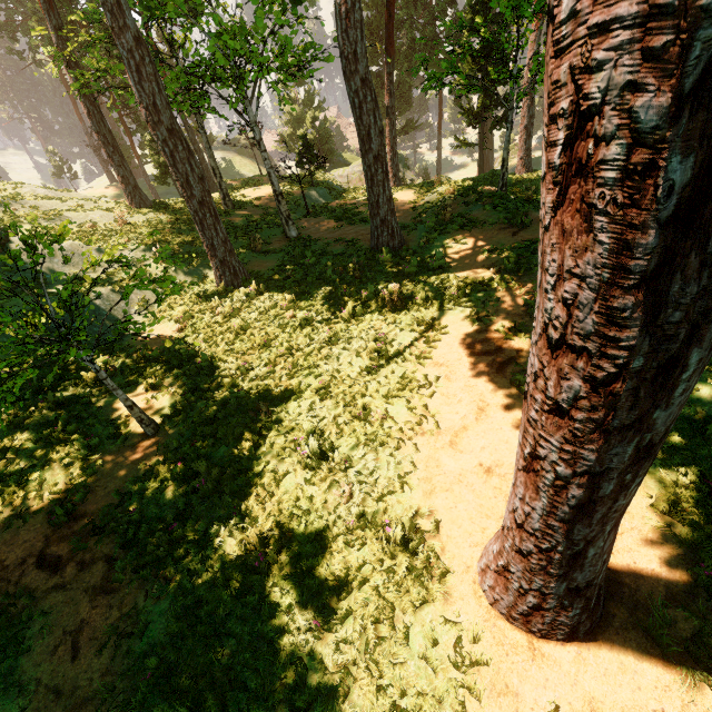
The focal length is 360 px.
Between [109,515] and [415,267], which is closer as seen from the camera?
[109,515]

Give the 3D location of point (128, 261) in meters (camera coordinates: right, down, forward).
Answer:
(-4.35, -1.80, 6.80)

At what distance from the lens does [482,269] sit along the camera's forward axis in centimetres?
1134

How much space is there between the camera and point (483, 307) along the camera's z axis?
32.1 feet

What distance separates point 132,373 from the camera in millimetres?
10680

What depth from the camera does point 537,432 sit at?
99.4 inches

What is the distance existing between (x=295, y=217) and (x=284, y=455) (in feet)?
59.6

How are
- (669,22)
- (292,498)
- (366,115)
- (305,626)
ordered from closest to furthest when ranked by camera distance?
(669,22), (305,626), (292,498), (366,115)

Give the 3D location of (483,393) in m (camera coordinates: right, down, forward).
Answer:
(2.64, 0.77, 7.38)

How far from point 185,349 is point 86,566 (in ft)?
19.9

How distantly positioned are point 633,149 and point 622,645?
5.17m

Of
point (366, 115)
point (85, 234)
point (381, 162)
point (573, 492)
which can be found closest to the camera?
point (573, 492)

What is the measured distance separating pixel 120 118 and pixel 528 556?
1977 inches

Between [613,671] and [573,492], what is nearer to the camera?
[573,492]

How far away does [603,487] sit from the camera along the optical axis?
246 centimetres

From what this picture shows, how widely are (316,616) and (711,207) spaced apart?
5757 millimetres

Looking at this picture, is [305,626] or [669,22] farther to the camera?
[305,626]

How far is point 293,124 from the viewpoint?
48.5 meters

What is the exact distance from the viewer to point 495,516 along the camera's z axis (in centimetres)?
541

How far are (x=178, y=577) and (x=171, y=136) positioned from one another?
1197 centimetres

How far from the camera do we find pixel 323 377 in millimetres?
9008

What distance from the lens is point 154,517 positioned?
6.76m

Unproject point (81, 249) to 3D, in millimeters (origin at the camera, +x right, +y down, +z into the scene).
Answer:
(-11356, -4400, 14742)
